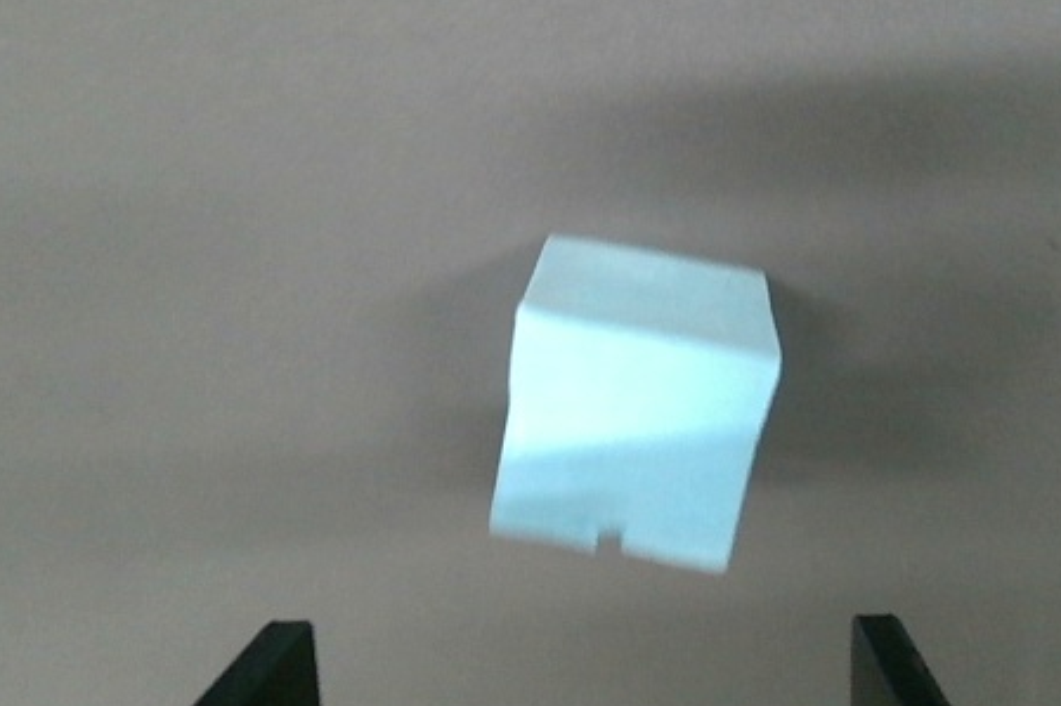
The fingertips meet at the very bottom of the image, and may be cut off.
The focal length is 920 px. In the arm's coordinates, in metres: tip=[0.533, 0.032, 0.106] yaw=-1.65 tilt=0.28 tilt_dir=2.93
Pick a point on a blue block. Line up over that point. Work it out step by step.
Blue block: pixel (639, 404)
Spot straight below the gripper: (610, 511)
Error right in the image: about 0.008 m
Error up in the image: about 0.028 m
Image right, in the arm's axes = (cos(yaw), sin(yaw)) = (cos(-1.65), sin(-1.65)) = (-0.079, -0.997)
Image up, in the arm's axes = (-sin(yaw), cos(yaw)) = (0.997, -0.079)
Move = error right * image right + error up * image up = 0.008 * (-0.079, -0.997) + 0.028 * (0.997, -0.079) = (0.027, -0.010) m
New position = tip + move = (0.533, 0.032) + (0.027, -0.010) = (0.560, 0.022) m
Distance to move = sqrt(0.027^2 + (-0.010)^2) = 0.029 m
Lined up before the move (within 0.02 m)? 0.029 >= 0.02, so no
